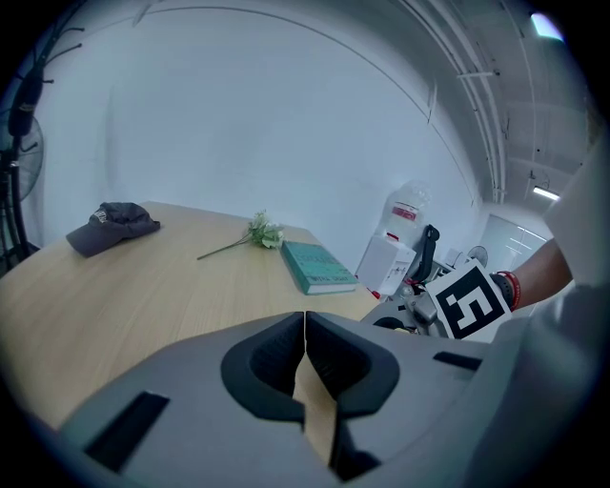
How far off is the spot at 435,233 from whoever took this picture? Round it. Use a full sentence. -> The spot at 435,233 sits 172 cm from the camera.
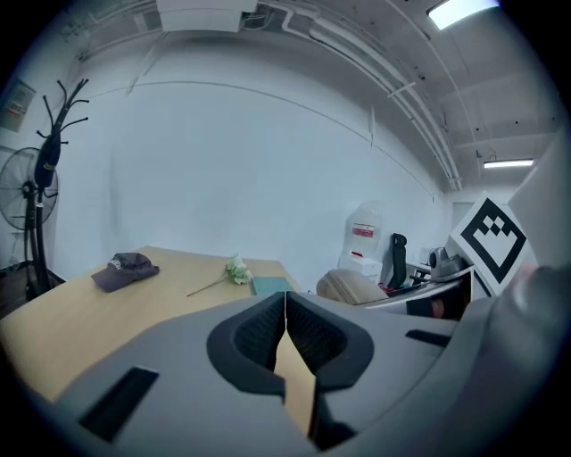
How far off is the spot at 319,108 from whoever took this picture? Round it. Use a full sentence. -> The spot at 319,108 sits 123 cm from the camera.
